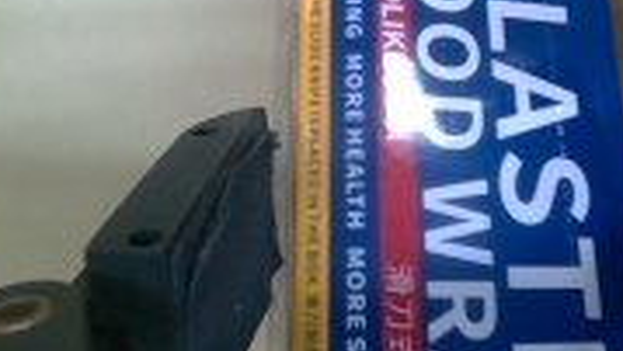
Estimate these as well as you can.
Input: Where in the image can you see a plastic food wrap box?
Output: (475,220)
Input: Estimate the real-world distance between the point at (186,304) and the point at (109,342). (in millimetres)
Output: roughly 8 millimetres
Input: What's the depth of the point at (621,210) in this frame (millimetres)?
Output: roughly 94 millimetres
